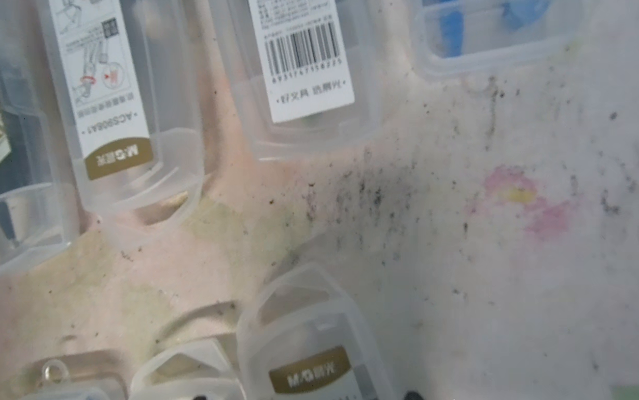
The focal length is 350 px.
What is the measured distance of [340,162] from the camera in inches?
4.69

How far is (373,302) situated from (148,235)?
3.22 inches

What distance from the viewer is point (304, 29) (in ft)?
0.332

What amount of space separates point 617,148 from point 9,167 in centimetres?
19.6

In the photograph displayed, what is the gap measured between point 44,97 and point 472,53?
0.143 m

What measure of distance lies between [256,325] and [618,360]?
0.113 meters

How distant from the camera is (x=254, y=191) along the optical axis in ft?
0.400

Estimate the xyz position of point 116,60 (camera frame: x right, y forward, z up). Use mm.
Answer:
(-64, 107, 41)

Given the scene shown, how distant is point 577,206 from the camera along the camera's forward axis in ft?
0.369

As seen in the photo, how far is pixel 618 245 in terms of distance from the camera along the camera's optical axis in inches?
4.38

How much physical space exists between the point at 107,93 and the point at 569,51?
0.144 m

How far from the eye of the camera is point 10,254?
0.383 feet

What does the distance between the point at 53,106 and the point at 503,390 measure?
18.0 cm

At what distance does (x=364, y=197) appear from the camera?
11.9 cm

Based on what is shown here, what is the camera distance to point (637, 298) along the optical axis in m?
0.111

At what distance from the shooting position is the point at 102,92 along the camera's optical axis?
0.108 m

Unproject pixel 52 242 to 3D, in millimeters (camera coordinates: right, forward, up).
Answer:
(-97, 119, -14)

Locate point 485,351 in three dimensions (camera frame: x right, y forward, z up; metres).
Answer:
(0.053, 0.115, -0.046)
